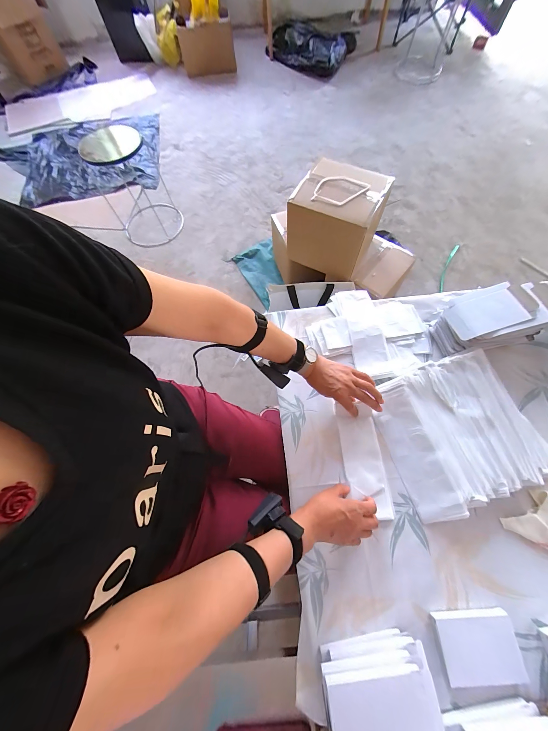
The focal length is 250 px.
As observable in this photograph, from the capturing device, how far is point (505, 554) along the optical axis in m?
0.47

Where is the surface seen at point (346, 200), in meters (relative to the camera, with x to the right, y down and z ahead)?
(0.235, -0.538, 0.816)

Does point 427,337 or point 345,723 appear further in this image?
point 427,337

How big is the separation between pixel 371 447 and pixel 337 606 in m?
0.29

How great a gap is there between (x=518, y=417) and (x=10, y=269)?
0.80 meters

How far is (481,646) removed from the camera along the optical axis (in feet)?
1.37

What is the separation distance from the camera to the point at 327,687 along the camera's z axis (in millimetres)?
370

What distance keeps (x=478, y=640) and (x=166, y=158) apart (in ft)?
9.00

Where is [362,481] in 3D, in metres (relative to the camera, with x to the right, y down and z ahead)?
(0.184, 0.242, 0.522)

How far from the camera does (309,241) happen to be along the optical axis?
2.905 feet

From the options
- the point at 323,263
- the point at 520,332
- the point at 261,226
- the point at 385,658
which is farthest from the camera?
the point at 261,226

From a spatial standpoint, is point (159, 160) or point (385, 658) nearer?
point (385, 658)

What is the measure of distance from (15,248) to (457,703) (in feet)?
2.68

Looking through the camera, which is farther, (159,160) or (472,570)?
(159,160)

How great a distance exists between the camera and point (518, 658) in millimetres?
405

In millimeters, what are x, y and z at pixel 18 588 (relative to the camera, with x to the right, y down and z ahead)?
(-159, 139, 156)

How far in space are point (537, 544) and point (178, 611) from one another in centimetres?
63.6

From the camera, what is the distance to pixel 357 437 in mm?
554

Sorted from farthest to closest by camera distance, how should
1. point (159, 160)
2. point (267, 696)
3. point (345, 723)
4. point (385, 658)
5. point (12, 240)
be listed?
point (159, 160) → point (267, 696) → point (385, 658) → point (345, 723) → point (12, 240)

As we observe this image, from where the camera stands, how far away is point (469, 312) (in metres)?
0.55

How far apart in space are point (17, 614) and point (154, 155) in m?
2.55

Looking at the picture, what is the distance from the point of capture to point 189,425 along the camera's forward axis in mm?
451

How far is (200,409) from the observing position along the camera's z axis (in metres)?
0.54
